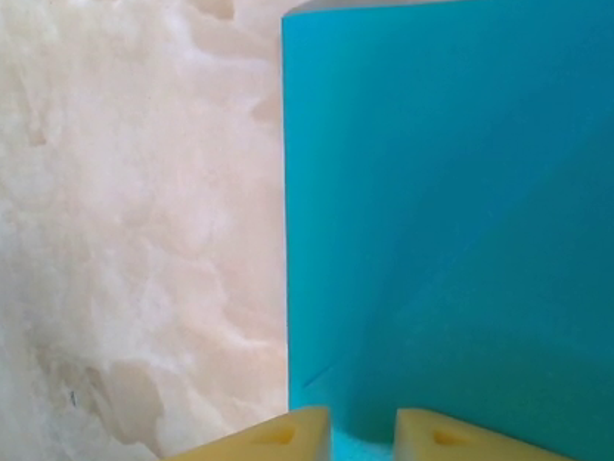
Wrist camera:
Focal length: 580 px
Query: Depth to the spot at column 554, row 319, please. Tell me briefly.
Result: Somewhere near 70 millimeters.
Query: Going by depth from the camera, is the spot at column 353, row 427 the nearer one relative to the spot at column 582, row 321? Yes or no?
Result: no
Query: The spot at column 123, row 229 — depth? Tell me briefly.
Result: Looks like 144 millimeters.
Query: Tell me if the spot at column 179, row 340 is farther away than the spot at column 599, row 324. Yes or no?
Result: yes
Query: What's the distance to the spot at column 465, row 152 from the camera position? Tell me briefly.
Result: Depth: 74 millimeters.
Query: How much is the distance from the spot at column 123, row 229 to the spot at column 353, row 427? Tell me briefly.
Result: That's roughly 76 millimeters.
Query: Estimate the distance that separates the spot at column 599, row 324 and the spot at column 554, row 319. Tell me briefly.
Result: Just about 6 millimeters.
